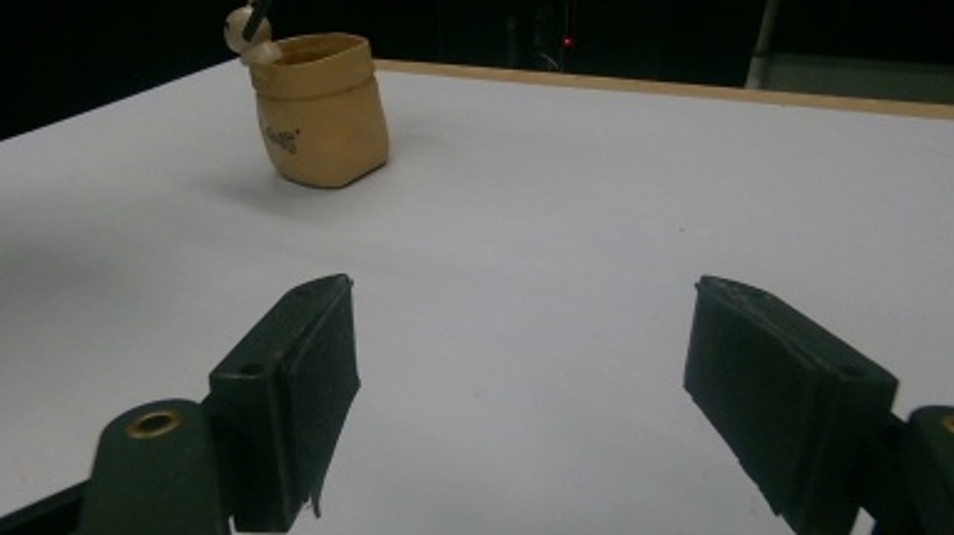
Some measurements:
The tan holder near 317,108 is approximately 0.073 meters in width.
